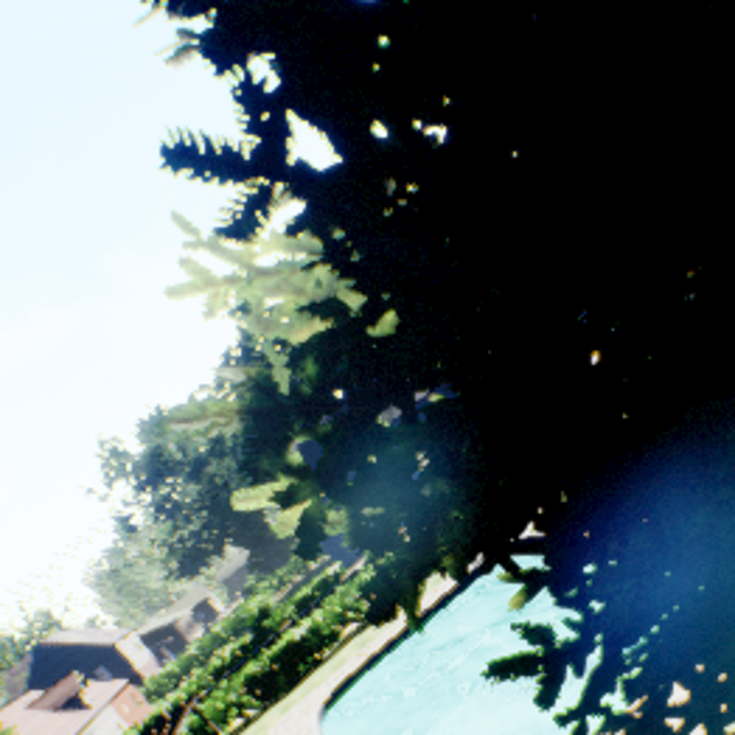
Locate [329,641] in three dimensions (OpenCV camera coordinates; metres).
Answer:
(-1.76, 12.42, 39.80)

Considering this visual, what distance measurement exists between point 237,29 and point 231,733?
124 feet

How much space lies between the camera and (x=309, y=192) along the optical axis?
4704mm

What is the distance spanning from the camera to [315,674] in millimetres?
37085

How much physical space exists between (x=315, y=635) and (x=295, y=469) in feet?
114

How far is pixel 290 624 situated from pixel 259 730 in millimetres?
20190

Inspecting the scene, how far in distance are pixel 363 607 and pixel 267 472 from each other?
3578 centimetres

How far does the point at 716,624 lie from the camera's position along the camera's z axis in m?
4.75

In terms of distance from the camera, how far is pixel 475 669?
32369mm

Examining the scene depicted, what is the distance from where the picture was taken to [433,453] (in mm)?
6577

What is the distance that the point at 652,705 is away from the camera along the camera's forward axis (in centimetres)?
561

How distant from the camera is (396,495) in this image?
7183mm

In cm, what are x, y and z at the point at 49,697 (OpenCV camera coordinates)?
(-2380, 2503, 6837)

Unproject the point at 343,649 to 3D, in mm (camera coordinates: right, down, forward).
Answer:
(-1081, 12188, 37775)

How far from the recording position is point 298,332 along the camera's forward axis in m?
9.60

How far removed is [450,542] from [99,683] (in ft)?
266

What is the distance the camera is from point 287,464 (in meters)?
6.72

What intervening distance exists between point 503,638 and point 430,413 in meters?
28.3
